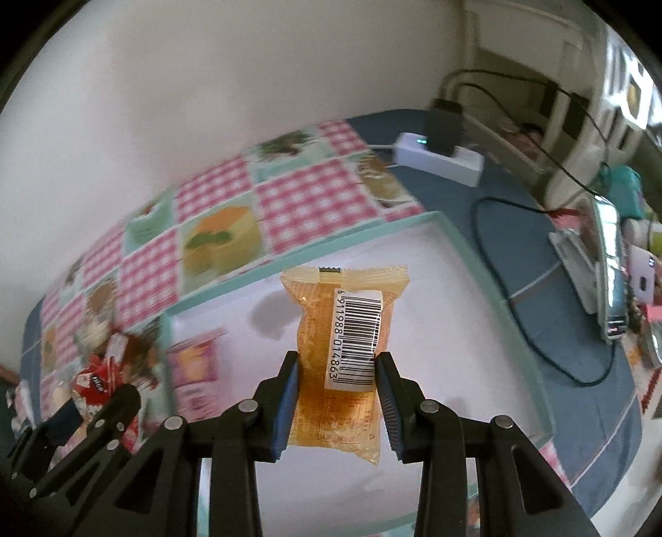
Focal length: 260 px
Between the point at (150, 183) and the point at (462, 313), what's closest to the camera?
Answer:
point at (462, 313)
In three-dimensional space, how far apart are the point at (215, 262) and the point at (413, 431), in centimeters? Number only.
Answer:
26.9
Need to know the nearer one: the point at (325, 450) or the point at (413, 431).
Answer:
point at (413, 431)
Estimate depth: the point at (145, 326). Measure in centimeters. Number only.
Answer:
24.5
So how far away from us is the point at (444, 226) in this picture, in centimeters? Number only.
Answer:
22.2
Judging from the image, how far is the point at (145, 326) from the point at (150, 183), in centimeters? Number only.
Answer:
26.7
What distance separates the point at (215, 262) from the camera, in centimeters? Number only.
Answer:
26.9
Please estimate how far the point at (444, 226) lies from the point at (325, 450). Measure in centimeters. Number only.
Answer:
22.2
